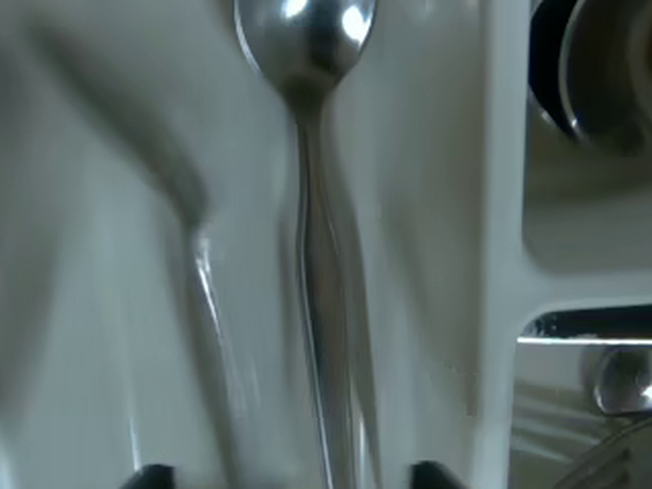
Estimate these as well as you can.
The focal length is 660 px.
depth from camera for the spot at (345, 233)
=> About 14.8 centimeters from the camera.
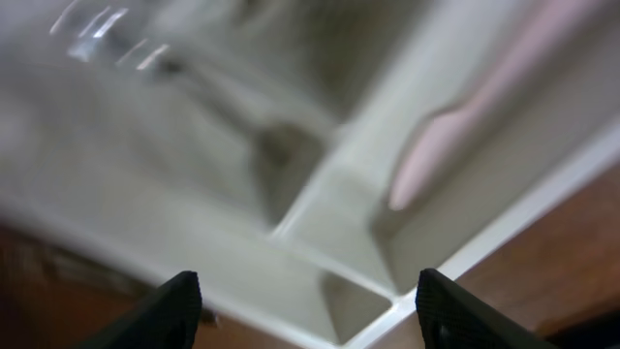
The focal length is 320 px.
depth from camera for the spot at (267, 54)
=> About 19.0 centimeters from the camera.
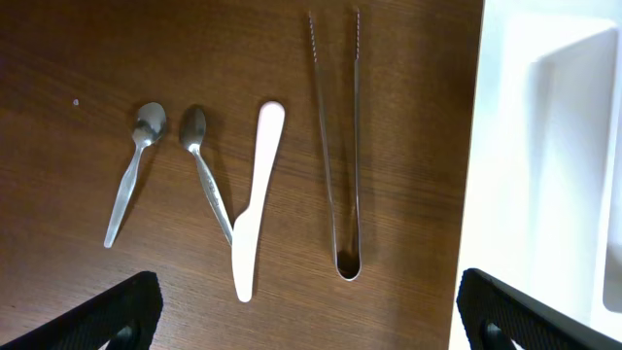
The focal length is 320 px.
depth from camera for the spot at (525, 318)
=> About 6.7 centimeters from the camera.
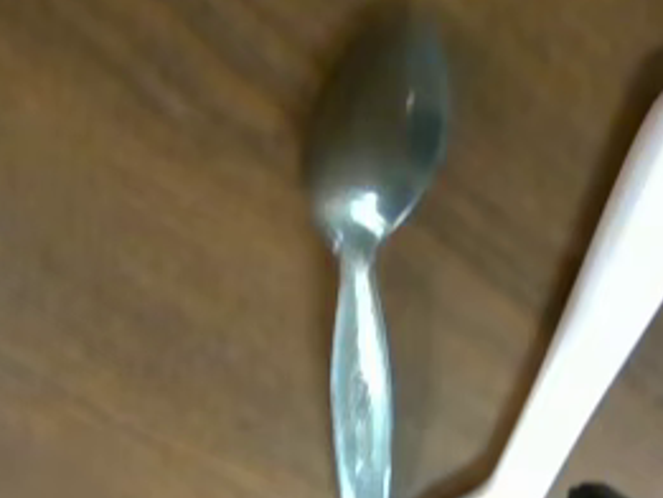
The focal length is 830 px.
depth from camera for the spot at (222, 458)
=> About 17.5 centimeters from the camera.
